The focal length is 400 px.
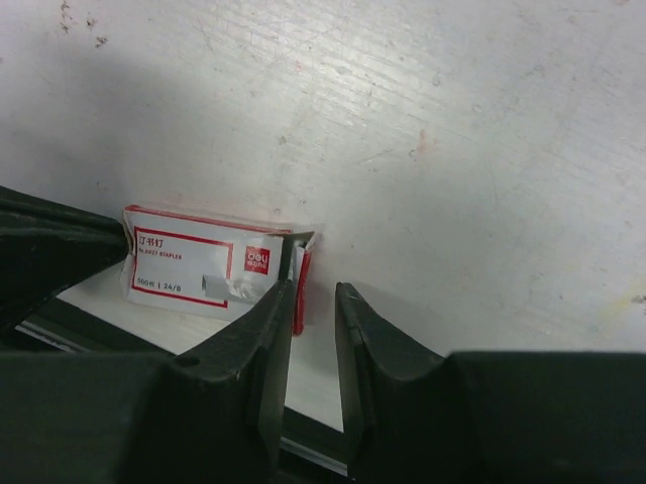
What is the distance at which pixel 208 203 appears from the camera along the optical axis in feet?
0.528

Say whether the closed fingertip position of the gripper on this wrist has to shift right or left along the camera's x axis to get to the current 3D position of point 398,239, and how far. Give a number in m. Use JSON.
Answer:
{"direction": "right", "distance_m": 0.033}

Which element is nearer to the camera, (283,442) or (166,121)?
(166,121)

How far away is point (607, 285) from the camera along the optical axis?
146mm

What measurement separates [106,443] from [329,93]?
0.449ft

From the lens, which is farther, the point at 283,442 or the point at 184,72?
the point at 283,442

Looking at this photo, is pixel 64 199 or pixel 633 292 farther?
pixel 64 199

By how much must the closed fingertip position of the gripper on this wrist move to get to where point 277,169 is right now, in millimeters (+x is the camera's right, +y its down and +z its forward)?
(-14, -46, 5)

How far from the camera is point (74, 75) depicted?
15.8cm

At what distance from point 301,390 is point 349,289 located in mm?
65

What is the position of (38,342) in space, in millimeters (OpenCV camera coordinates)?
(-137, 50, 191)

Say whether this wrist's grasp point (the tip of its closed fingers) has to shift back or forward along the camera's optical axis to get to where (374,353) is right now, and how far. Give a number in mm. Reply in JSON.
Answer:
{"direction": "back", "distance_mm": 69}

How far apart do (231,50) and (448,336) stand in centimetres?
13.8

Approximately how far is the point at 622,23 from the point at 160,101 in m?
0.164

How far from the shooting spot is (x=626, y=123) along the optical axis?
0.440 feet

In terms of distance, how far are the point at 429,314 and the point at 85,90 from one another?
0.540ft

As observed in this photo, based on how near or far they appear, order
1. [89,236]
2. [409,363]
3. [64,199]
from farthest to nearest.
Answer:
1. [64,199]
2. [89,236]
3. [409,363]

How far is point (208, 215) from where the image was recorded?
0.162 m

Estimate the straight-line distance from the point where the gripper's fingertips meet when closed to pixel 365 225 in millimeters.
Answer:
32

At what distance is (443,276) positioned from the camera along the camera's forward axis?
154 millimetres

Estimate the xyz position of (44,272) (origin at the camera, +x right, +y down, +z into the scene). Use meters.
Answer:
(-0.098, 0.011, 0.139)

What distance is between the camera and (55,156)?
166 mm

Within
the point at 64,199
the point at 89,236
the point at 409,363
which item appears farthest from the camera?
the point at 64,199

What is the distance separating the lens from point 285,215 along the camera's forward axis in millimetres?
158

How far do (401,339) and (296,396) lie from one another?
0.330 feet

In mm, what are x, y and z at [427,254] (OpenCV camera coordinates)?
(41, 5, 153)

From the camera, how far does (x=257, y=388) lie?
0.073m
